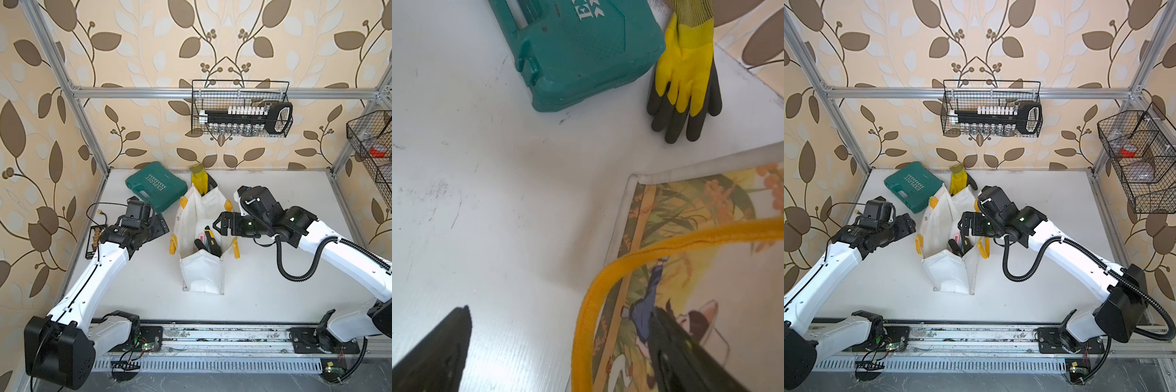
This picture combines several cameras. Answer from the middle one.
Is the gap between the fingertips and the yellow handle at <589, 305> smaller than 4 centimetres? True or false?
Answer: False
